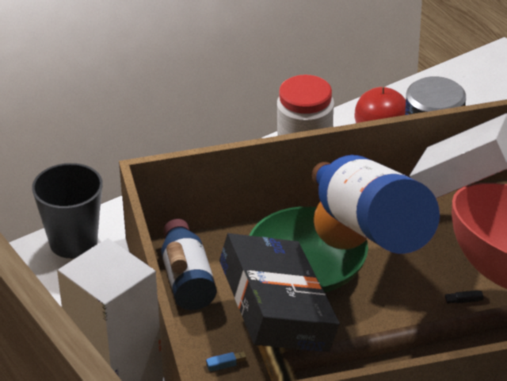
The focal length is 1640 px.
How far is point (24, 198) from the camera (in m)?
2.243
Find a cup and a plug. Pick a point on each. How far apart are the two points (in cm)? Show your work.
Cup: pixel (69, 207), depth ≈ 190.0 cm
Plug: pixel (225, 360), depth ≈ 181.5 cm
Difference across the image ≈ 24.7 cm
Depth difference = 190.0 - 181.5 = 8.5 cm
Distance = √(difference across the image² + depth difference²) = √(24.7² + 8.5²) = 26.1 cm
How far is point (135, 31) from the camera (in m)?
2.193
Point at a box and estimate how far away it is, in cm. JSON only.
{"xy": [278, 293], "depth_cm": 176.4}
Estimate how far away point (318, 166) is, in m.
1.932
